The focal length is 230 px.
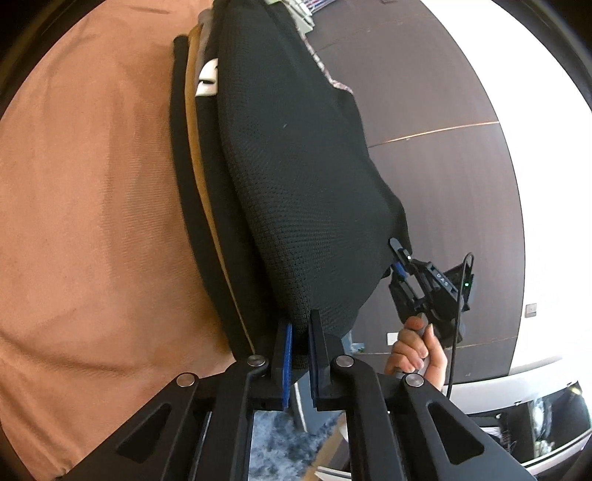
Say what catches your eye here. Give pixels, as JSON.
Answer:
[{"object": "orange bed cover", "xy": [85, 192]}]

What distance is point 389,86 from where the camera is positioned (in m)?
0.79

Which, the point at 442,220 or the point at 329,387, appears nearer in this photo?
the point at 329,387

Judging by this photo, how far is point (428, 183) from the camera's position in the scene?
0.85 m

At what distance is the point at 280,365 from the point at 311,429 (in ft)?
2.98

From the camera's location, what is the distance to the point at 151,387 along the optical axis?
11.4 centimetres

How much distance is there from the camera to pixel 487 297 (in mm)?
807

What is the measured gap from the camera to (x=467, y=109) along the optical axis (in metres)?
0.65

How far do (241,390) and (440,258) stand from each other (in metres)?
1.07

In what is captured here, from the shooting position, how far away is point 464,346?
2.948 feet

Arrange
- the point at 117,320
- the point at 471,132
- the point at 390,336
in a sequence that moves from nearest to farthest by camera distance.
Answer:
the point at 117,320
the point at 471,132
the point at 390,336

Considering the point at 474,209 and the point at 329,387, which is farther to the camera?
the point at 474,209

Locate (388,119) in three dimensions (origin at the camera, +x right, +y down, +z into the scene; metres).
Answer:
(0.411, -0.623, 0.846)

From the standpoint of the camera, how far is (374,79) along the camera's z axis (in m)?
0.80

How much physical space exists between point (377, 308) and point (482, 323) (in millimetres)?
594

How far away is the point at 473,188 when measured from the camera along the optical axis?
0.75 m

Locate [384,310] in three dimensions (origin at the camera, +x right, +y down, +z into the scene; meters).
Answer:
(0.443, 0.274, 1.090)

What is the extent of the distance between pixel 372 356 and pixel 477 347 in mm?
628
